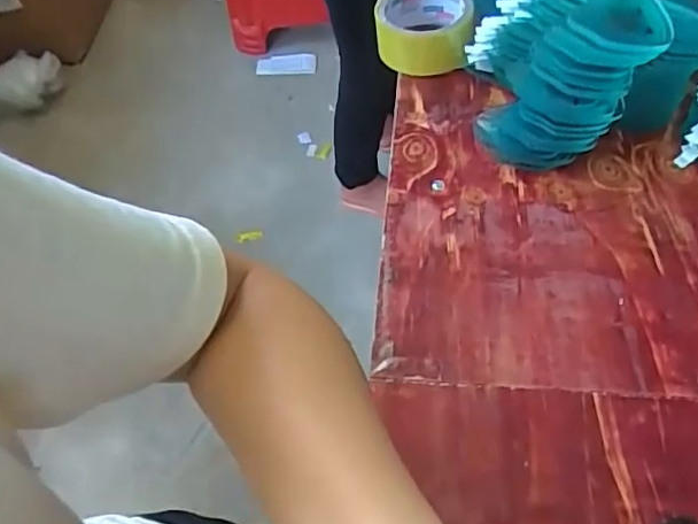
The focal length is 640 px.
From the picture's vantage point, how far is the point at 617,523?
359 millimetres

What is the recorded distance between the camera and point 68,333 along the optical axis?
24.7cm

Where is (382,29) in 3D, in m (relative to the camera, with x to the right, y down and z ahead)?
(0.032, -0.215, 0.582)

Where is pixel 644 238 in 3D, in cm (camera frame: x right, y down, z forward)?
(22.6, -1.8, 47.2)

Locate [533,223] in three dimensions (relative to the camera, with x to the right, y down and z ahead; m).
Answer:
(0.143, -0.030, 0.484)

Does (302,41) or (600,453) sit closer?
(600,453)

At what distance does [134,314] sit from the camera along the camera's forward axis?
0.27m

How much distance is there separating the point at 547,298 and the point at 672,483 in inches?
5.51

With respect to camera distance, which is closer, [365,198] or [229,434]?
[229,434]

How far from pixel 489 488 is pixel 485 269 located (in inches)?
6.11

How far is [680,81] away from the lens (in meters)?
0.51

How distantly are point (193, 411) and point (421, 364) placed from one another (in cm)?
80.0

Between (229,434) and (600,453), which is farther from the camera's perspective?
(600,453)

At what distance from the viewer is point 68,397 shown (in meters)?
0.28

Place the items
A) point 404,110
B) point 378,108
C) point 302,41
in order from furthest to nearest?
point 302,41 → point 378,108 → point 404,110

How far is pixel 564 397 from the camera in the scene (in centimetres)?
40.2

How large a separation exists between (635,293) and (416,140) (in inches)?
8.57

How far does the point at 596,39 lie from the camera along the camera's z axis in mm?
436

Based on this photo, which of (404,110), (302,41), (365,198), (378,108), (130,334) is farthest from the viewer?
(302,41)

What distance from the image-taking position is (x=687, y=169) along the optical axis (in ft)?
1.69

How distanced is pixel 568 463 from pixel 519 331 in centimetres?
9.2

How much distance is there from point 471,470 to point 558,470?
5.2 centimetres

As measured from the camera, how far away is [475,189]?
0.51 m
